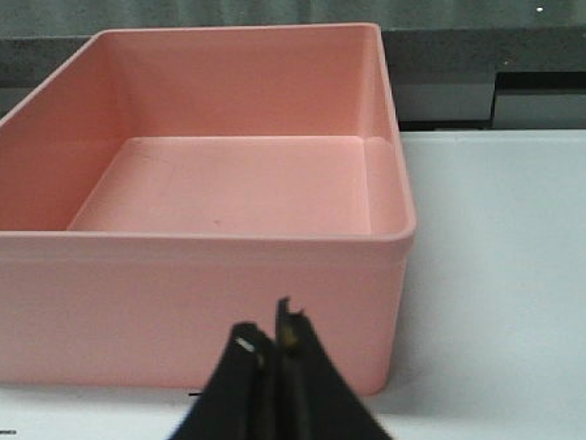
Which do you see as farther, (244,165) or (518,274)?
(244,165)

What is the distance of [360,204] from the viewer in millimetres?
482

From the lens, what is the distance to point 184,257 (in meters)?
0.28

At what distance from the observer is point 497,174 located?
52.1 cm

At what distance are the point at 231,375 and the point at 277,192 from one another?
409 millimetres

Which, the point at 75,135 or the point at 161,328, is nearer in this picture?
the point at 161,328

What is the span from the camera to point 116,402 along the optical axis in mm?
332

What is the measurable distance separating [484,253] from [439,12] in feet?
0.86

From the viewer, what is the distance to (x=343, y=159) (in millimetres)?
543

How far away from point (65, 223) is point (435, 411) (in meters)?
0.29

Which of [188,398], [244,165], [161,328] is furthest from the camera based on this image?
[244,165]

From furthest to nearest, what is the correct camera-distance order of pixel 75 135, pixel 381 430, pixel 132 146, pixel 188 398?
pixel 132 146 → pixel 75 135 → pixel 188 398 → pixel 381 430

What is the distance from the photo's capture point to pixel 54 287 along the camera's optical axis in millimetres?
297

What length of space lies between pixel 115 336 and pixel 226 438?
0.25m

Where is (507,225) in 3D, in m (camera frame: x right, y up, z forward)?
(0.150, -0.003, 0.462)

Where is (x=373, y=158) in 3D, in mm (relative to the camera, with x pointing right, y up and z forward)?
(59, 45, 470)

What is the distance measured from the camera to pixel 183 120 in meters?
0.58

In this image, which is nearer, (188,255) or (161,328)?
(188,255)

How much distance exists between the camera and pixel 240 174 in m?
0.53

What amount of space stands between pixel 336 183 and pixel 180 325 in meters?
0.23

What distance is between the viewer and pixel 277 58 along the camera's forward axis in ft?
1.79

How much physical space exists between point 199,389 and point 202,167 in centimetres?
24.2

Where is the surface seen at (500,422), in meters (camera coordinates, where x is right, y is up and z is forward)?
(0.099, -0.096, 0.319)
